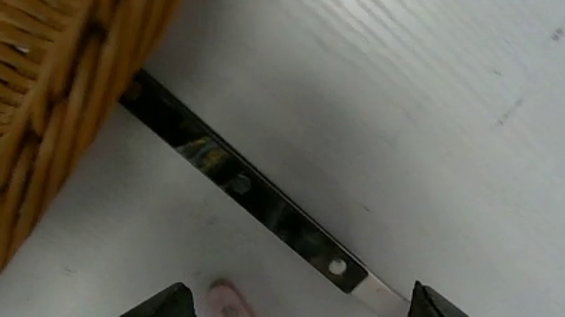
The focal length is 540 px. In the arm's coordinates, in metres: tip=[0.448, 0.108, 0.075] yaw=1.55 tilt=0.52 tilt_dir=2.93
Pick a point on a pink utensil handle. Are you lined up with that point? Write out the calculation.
Pink utensil handle: pixel (227, 302)
Spot straight below the gripper: (292, 227)
Error right in the image ≈ -0.025 m
Error up in the image ≈ -0.033 m
Image right, in the arm's axes = (cos(yaw), sin(yaw)) = (cos(1.55), sin(1.55)) = (0.021, 1.000)
Image up, in the arm's axes = (-sin(yaw), cos(yaw)) = (-1.000, 0.021)
Move = error right × image right + error up × image up = -0.025 × (0.021, 1.000) + (-0.033) × (-1.000, 0.021) = (0.032, -0.026) m
Goal = tip + move = (0.448, 0.108) + (0.032, -0.026) = (0.480, 0.082) m
Distance to move = √(0.032² + (-0.026)²) = 0.041 m
Lined up (within 0.02 m)? 0.041 ≥ 0.02, so no
